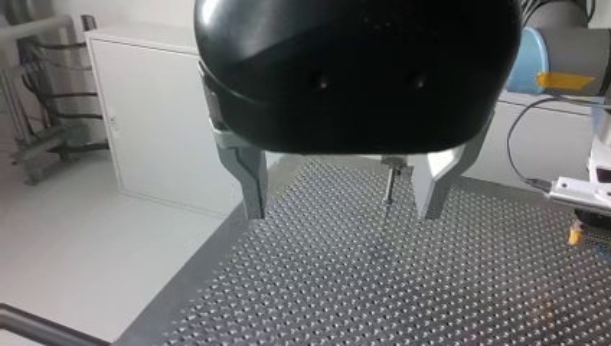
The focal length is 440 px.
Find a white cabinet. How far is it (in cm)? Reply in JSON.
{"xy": [157, 123], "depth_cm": 172.5}
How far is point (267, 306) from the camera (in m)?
0.59
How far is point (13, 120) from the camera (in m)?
2.00
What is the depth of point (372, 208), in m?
0.81
